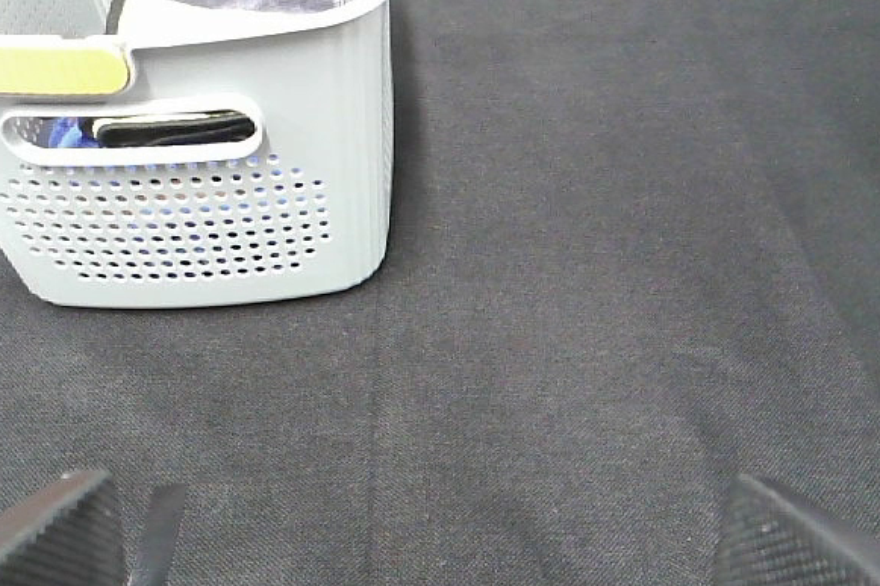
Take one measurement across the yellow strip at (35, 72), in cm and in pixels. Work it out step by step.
Actual size ≈ 2.1 cm
Opposite edges: (35, 94), (36, 46)
Size in the image = √((36 − 35)² + (94 − 46)²) = 48 px
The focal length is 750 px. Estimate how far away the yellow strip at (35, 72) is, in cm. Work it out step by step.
Distance from the camera = focal length × actual size / size in the image = 750 × 2.1 / 48 = 32.8 cm
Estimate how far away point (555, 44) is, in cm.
63.7
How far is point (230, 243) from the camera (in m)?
0.419
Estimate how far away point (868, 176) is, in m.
0.513
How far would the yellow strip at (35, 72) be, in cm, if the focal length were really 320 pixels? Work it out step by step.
Distance from the camera = focal length × actual size / size in the image = 320 × 2.1 / 48 = 14.0 cm
